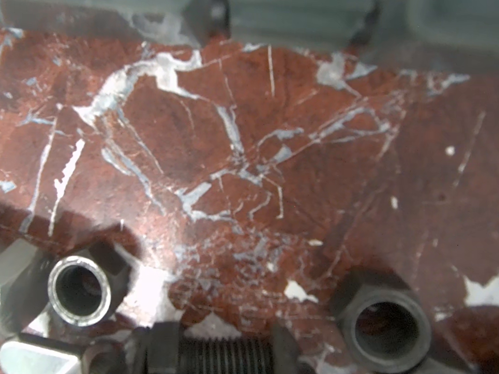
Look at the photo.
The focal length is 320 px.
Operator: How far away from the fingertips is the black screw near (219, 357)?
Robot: 0.7 centimetres
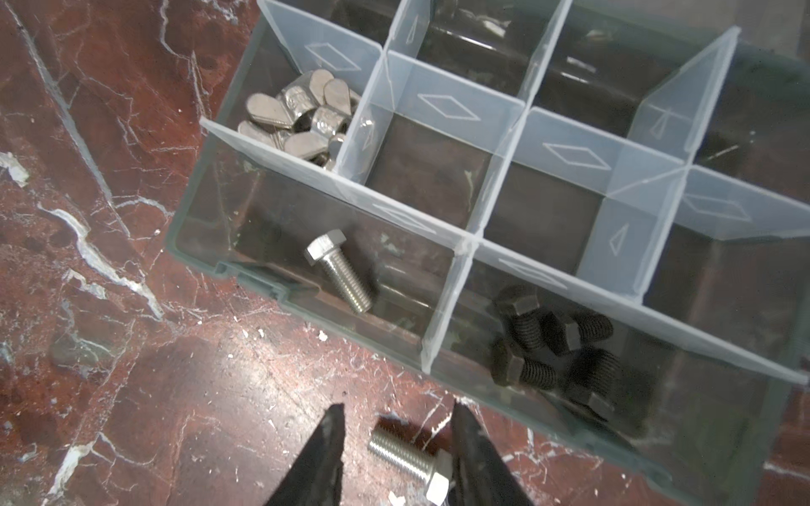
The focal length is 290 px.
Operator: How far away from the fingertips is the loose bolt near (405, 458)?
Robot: 9.7 centimetres
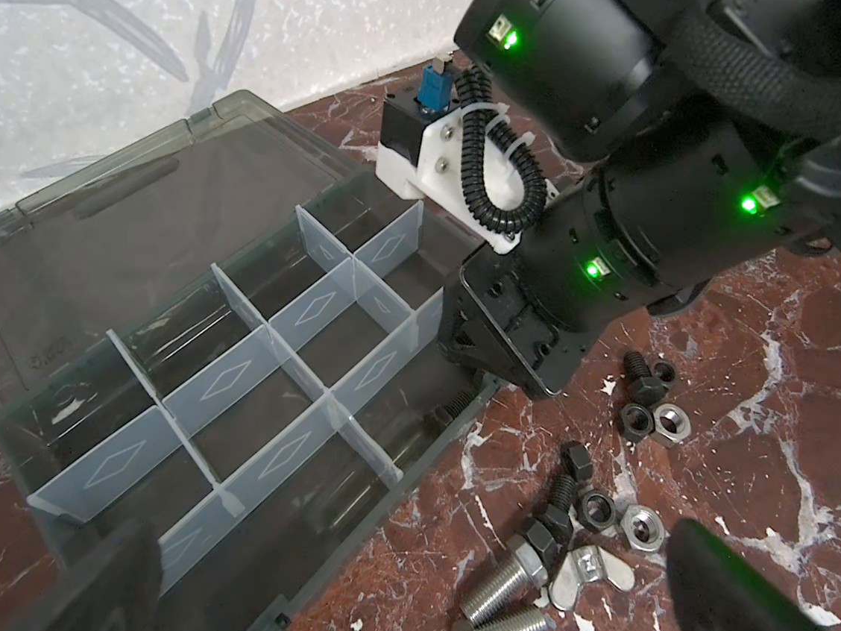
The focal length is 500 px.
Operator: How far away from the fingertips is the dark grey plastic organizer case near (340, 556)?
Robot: 18.6 centimetres
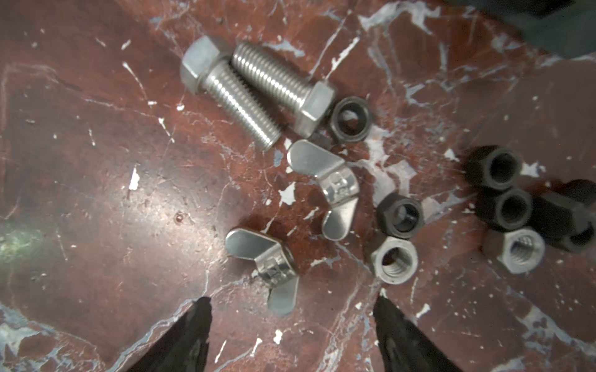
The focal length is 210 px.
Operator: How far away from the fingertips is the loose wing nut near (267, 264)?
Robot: 2.1 centimetres
